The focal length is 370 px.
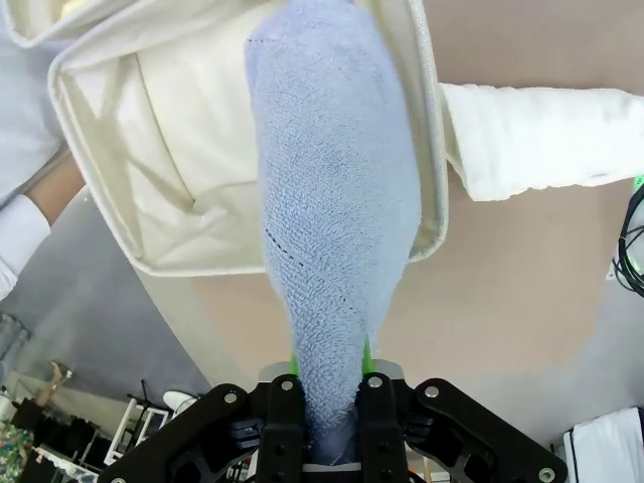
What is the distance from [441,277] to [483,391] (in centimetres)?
208.0

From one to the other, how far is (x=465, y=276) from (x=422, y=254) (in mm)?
218

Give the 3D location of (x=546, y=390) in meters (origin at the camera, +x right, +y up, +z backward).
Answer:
(1.573, -1.010, -2.060)

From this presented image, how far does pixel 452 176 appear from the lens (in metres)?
0.355

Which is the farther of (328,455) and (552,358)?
(552,358)

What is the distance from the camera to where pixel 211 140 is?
0.354 m

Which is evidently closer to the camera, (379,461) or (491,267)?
(379,461)

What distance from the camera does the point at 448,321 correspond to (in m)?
0.485

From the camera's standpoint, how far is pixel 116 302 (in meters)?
2.025

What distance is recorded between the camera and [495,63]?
279 mm

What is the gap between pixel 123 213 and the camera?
1.019 ft

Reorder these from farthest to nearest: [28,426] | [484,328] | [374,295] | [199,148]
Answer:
1. [28,426]
2. [484,328]
3. [199,148]
4. [374,295]

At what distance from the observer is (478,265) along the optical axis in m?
0.420

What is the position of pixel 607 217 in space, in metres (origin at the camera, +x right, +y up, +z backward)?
(0.354, 0.035, -0.352)

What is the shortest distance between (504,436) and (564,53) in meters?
0.345

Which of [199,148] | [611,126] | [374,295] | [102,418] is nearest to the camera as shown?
[374,295]

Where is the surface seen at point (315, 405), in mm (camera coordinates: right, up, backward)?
(-2, -51, -110)

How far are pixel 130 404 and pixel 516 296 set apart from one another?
3.401 metres

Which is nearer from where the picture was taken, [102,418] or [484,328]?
[484,328]

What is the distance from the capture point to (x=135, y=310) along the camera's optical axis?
203.4 centimetres

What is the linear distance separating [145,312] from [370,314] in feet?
7.289

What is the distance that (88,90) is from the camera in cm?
25.5

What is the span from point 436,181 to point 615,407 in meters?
3.563
